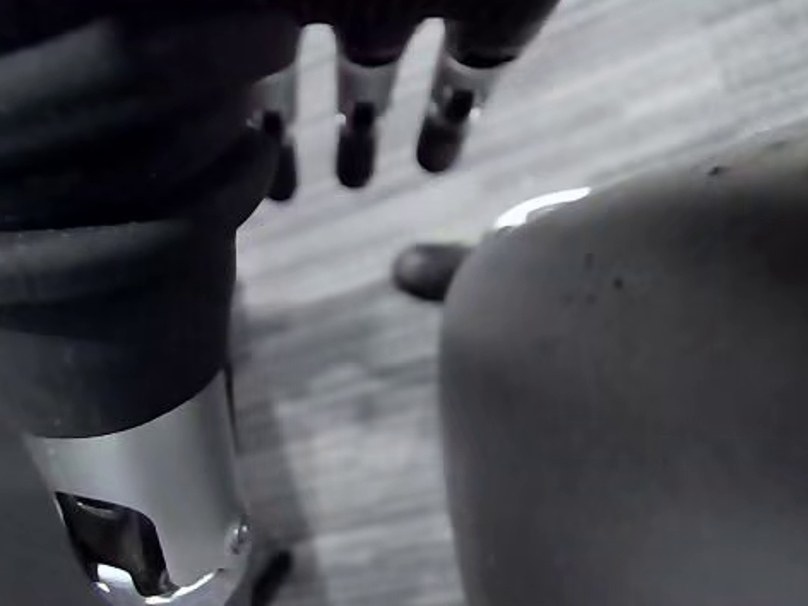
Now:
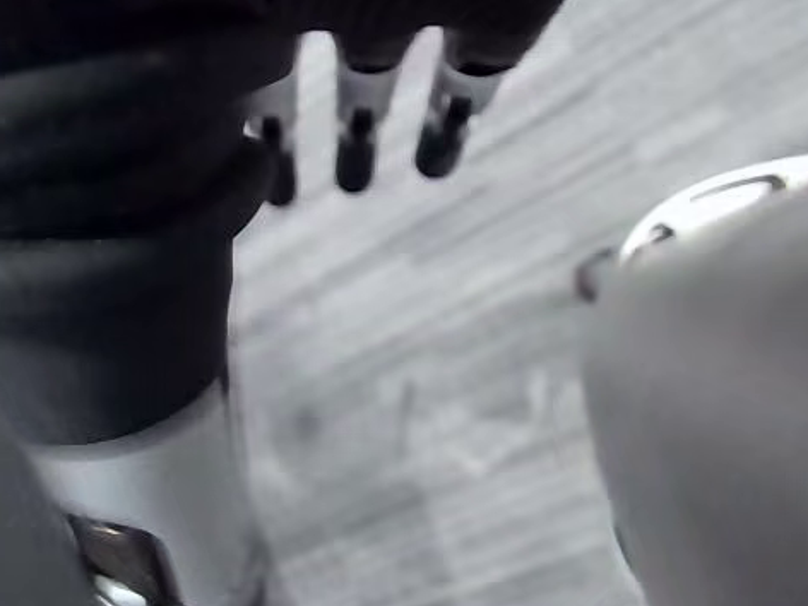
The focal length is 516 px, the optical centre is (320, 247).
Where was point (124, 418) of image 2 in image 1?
on the gripper
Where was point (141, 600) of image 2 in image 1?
on the gripper
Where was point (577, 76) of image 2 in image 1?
[708, 142]
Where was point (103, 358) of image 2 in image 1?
on the gripper
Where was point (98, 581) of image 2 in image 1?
on the gripper
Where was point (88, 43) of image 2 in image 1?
on the gripper
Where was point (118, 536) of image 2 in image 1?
on the gripper
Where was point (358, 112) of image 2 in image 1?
on the gripper
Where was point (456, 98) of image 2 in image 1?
on the gripper
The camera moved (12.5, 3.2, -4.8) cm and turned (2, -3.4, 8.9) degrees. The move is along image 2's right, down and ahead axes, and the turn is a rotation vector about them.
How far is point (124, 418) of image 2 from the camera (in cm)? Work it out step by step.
In image 1: it moves with the camera, so can't triangulate
Estimated depth: about 6.7 cm
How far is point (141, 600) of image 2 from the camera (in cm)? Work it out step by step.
In image 1: it moves with the camera, so can't triangulate
Estimated depth: about 7.8 cm
